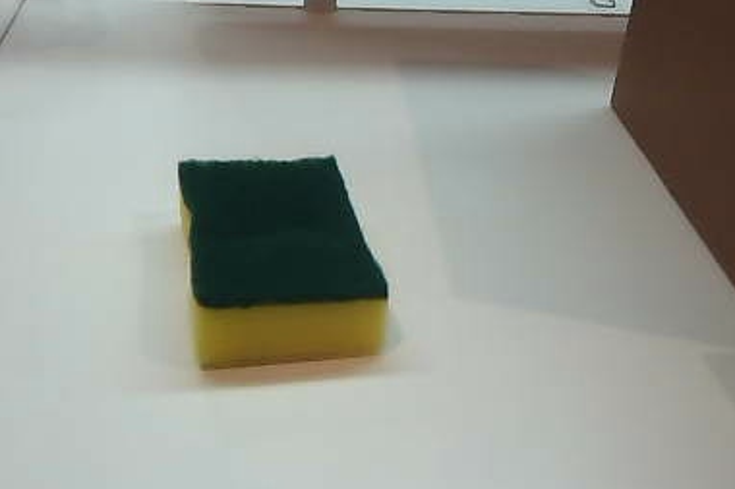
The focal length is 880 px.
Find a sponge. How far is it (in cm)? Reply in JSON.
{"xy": [289, 285], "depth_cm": 31.0}
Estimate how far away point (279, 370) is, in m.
0.317
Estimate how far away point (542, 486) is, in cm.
28.1
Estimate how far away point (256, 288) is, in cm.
30.6
